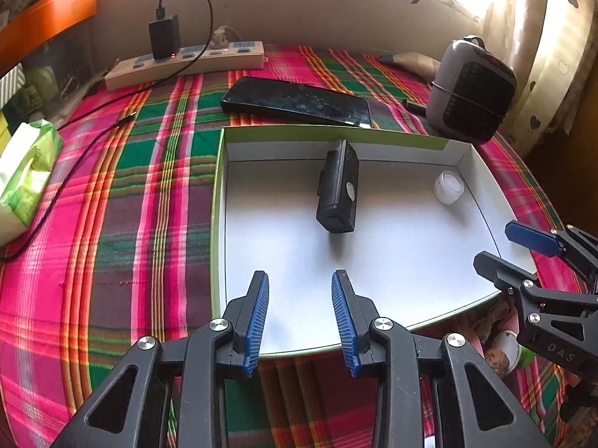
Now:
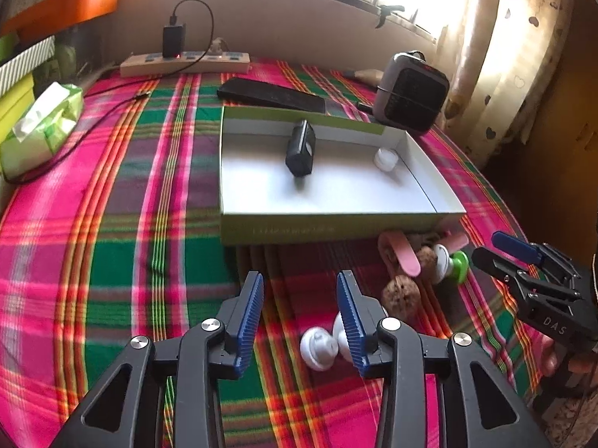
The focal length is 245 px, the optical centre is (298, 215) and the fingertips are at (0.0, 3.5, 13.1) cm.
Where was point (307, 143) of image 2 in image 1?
[348, 181]
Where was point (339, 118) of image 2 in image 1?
[388, 132]
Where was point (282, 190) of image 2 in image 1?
[312, 259]
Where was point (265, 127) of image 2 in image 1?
[286, 149]
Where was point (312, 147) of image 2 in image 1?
[354, 184]
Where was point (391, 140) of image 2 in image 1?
[452, 156]
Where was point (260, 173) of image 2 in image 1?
[281, 232]
